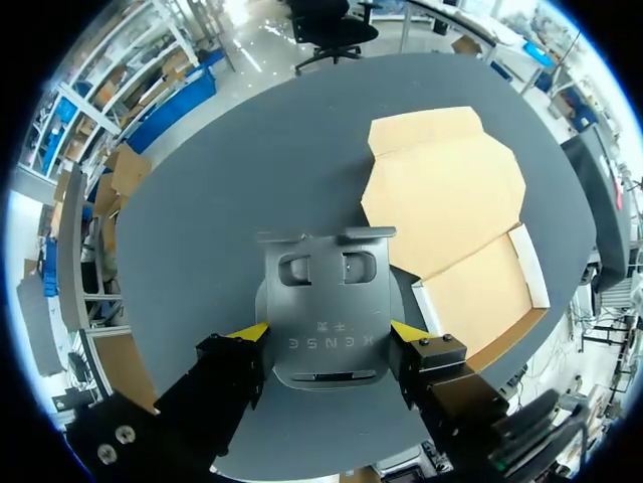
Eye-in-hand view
What's the front-to-back distance from the spot at x=403, y=376 to the spot at x=327, y=158, relative to the camera?
A: 14 centimeters
B: 33 centimeters
C: 21 centimeters
D: 52 centimeters
-> C
How far away does the spot at x=485, y=237 sit from the point where this was shot?
A: 22 centimeters
B: 10 centimeters
C: 45 centimeters
-> A
Can you measure the spot at x=403, y=376 to the spot at x=327, y=158?
A: 29 centimeters
B: 13 centimeters
C: 63 centimeters
-> A
distance camera the spot at x=474, y=247
A: 47 centimeters
B: 22 centimeters
-> B
Give me the depth of the spot at x=304, y=157.
A: 58 centimeters
B: 41 centimeters
C: 30 centimeters
D: 21 centimeters
-> C
